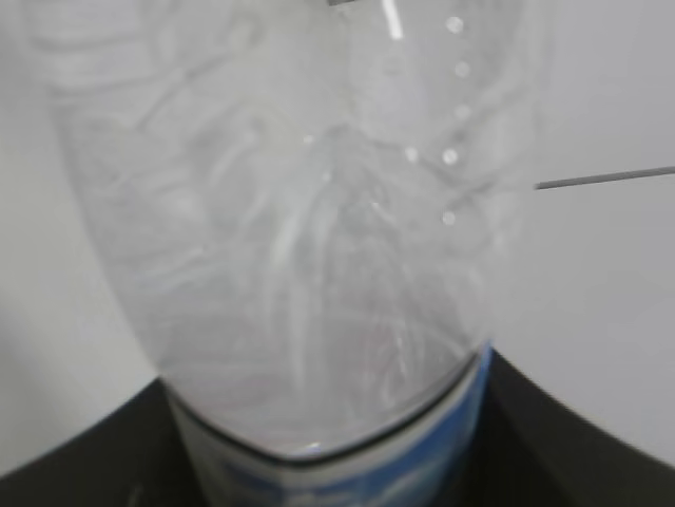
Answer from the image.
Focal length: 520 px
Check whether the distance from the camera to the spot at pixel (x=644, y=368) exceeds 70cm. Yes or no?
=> no
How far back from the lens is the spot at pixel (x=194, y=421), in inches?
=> I'd estimate 3.2in.
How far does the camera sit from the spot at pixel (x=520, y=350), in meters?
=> Somewhere near 0.378m.
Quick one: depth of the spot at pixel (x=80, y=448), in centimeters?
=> Roughly 6.9cm from the viewpoint.
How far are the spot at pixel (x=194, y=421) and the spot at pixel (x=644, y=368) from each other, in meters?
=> Roughly 0.378m.
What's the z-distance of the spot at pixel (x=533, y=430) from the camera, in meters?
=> The spot at pixel (x=533, y=430) sits about 0.072m away.
